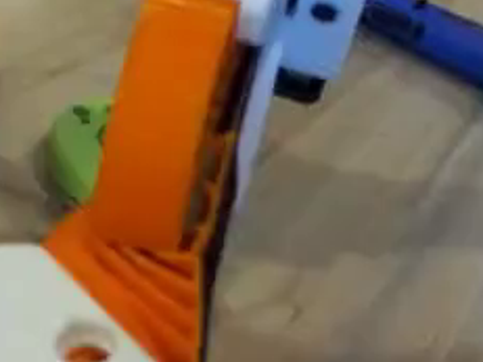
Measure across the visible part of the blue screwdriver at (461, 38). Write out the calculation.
Actual span ≈ 4.5 cm
Edge pixels: (446, 70), (471, 20)
Span in pixels = sqrt((471 - 446)^2 + (70 - 20)^2) = 56 px
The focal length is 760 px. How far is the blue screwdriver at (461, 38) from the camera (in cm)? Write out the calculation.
Distance from the camera = focal length * actual span / span in pixels = 760 * 4.5 / 56 = 61.1 cm
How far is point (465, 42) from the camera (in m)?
0.61
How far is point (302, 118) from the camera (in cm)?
52.7
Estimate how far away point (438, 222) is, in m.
0.47
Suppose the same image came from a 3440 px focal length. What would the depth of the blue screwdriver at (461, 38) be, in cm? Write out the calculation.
Distance from the camera = focal length * actual span / span in pixels = 3440 * 4.5 / 56 = 276.4 cm
